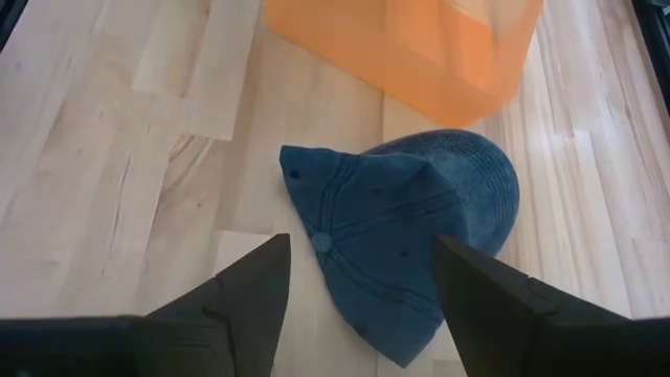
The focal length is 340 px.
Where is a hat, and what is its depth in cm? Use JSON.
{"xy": [429, 186], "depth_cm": 25.2}
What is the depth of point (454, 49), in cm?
39.7
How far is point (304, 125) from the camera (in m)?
0.326
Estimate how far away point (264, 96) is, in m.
0.328
